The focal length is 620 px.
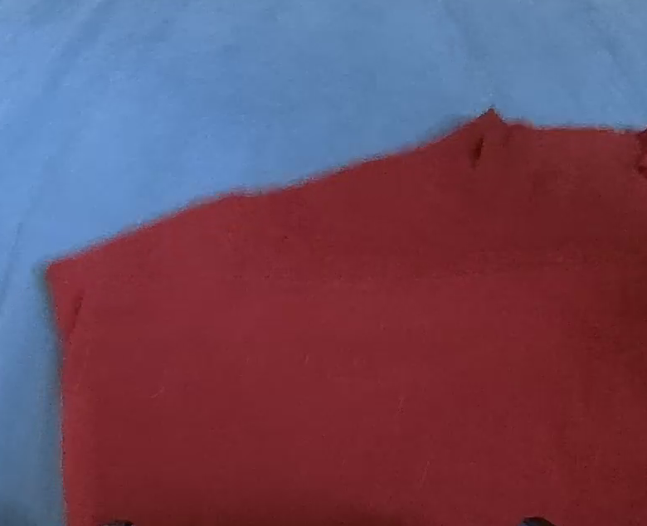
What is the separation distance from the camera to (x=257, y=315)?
0.22 m

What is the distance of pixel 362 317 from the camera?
0.706ft

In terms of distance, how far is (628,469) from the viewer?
17.5 cm

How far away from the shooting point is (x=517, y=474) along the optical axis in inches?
6.91

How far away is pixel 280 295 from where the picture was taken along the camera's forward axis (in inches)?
8.75

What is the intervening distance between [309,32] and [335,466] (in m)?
0.29

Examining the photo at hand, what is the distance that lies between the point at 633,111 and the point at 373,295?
223 mm

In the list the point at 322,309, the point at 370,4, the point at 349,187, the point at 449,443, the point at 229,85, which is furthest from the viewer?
the point at 370,4

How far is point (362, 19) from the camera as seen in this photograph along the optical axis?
1.279 ft

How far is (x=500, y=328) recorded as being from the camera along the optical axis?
0.699ft

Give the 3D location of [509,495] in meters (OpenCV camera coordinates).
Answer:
(0.057, 0.069, 0.171)

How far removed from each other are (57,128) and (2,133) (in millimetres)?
36

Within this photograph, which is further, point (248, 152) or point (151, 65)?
point (151, 65)

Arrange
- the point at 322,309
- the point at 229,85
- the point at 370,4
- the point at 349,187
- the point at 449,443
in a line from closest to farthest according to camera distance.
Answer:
the point at 449,443 → the point at 322,309 → the point at 349,187 → the point at 229,85 → the point at 370,4

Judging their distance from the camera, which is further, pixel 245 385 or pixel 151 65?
pixel 151 65

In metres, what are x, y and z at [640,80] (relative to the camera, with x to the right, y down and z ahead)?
(0.204, -0.129, 0.358)

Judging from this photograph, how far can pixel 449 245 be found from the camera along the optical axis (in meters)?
0.24

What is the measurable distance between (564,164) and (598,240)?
4.9cm

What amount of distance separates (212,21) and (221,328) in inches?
10.27

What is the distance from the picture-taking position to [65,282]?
23.1cm

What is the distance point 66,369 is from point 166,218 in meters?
0.08

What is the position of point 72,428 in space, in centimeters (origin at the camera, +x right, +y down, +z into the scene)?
(-8.3, 5.1, 18.6)

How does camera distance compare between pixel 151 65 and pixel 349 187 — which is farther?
pixel 151 65
